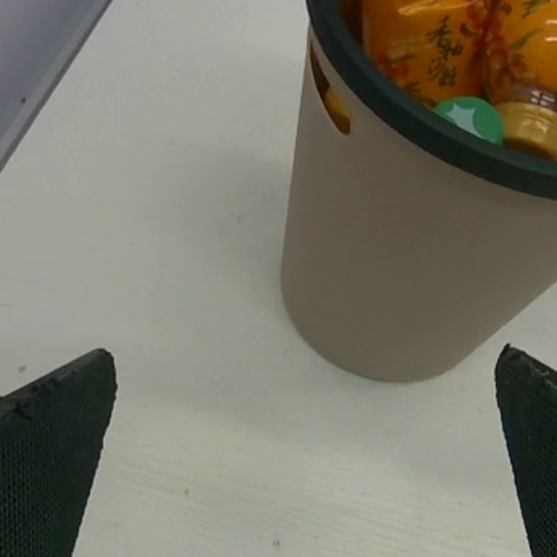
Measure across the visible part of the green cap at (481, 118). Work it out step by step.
True span: about 2.4 cm
Opposite edges: (446, 100), (502, 129)
Span in the image = sqrt((502 - 446)^2 + (129 - 100)^2) = 63 px
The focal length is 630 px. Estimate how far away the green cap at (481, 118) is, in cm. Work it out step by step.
Distance from the camera = focal length * true span / span in the image = 630 * 2.4 / 63 = 24.0 cm
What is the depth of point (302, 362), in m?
0.43
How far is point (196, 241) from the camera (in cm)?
46.2
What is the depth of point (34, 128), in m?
0.49
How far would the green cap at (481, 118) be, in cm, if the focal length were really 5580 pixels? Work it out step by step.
Distance from the camera = focal length * true span / span in the image = 5580 * 2.4 / 63 = 212.6 cm
